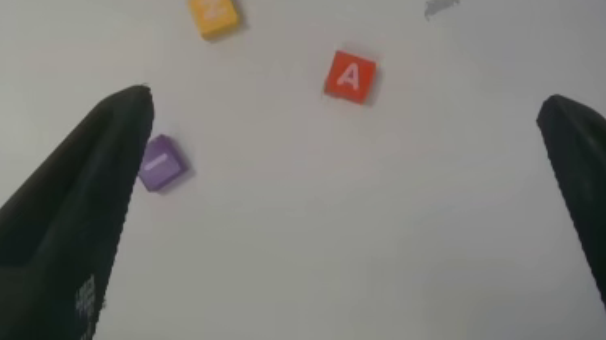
1. Tell me how far into the scene the spot at 190,180 sits, measured from the camera. I need it in metres.
0.377
2. I'd like the distance from the camera to the spot at 503,190. I need it in metres.
0.377
3. How far from the camera would you say the spot at 582,54 is, in metres?
0.381
4. What distance is there between the spot at 525,96 and the spot at 503,190, in metres?
0.071
5. Along the viewing direction, how far away is the spot at 525,96, in metres?
0.380
